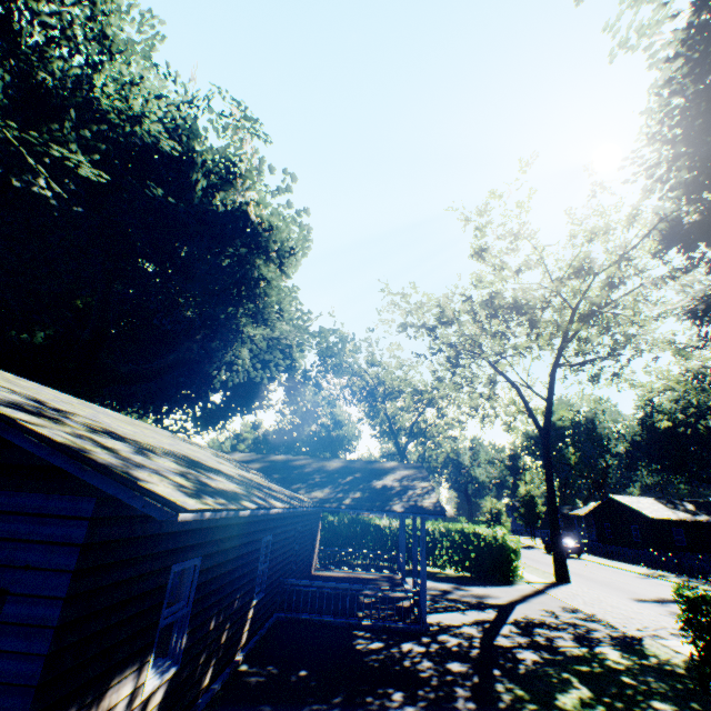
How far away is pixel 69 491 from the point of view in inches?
155

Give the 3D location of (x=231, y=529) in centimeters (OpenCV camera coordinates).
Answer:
(-271, 380, 777)

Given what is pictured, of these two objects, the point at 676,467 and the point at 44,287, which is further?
the point at 676,467

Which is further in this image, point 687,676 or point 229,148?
point 229,148

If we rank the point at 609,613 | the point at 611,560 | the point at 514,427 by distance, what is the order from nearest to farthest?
the point at 609,613, the point at 514,427, the point at 611,560

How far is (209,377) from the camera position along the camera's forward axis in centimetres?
2611

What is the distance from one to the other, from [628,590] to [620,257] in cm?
1983

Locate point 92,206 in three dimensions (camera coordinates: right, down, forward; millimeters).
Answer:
(-11548, -6567, 15625)

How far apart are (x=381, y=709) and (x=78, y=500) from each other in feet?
23.7

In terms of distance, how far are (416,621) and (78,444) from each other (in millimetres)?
12898

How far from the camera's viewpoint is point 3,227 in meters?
13.2

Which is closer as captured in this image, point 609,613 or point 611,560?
point 609,613

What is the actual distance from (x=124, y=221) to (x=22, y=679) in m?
18.1

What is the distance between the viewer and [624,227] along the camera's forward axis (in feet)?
64.6

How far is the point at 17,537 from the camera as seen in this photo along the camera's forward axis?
378 cm

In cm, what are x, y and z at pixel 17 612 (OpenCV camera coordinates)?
(-334, 254, 351)

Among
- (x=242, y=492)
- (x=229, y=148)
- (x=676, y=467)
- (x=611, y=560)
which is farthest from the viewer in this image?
(x=676, y=467)

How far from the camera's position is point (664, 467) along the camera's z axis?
53.3m

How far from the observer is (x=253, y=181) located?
19891mm

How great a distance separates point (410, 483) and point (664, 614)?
43.2ft

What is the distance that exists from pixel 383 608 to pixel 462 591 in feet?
21.3

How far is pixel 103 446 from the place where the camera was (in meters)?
4.43

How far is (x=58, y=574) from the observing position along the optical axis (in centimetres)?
362
